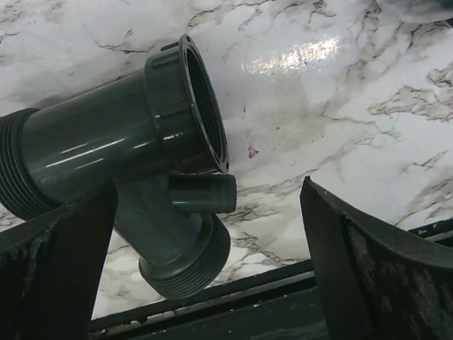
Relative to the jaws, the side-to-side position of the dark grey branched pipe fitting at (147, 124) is 25 millimetres left.
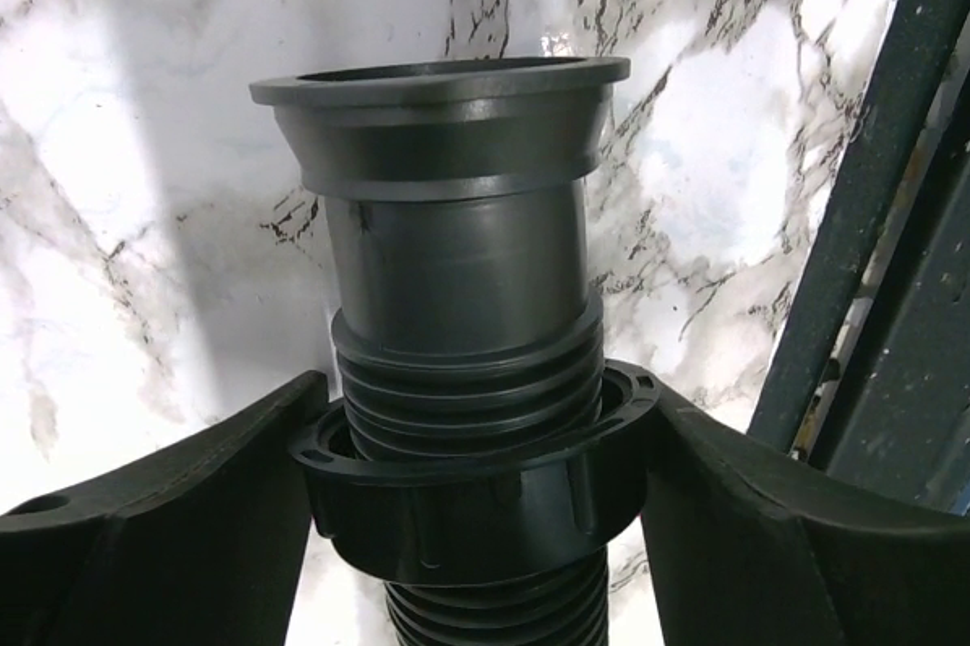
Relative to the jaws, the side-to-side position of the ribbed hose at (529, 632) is 11 millimetres right.
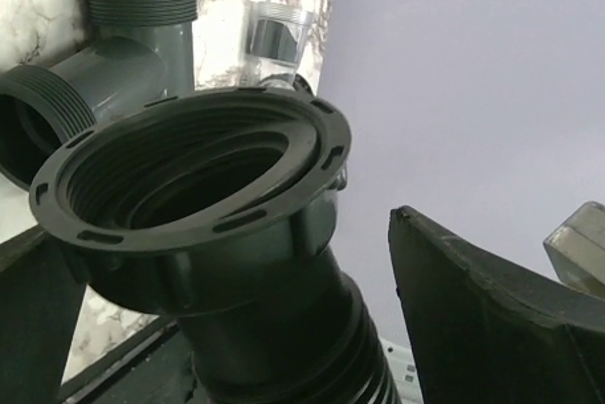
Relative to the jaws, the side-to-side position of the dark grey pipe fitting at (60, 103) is 75 millimetres left.
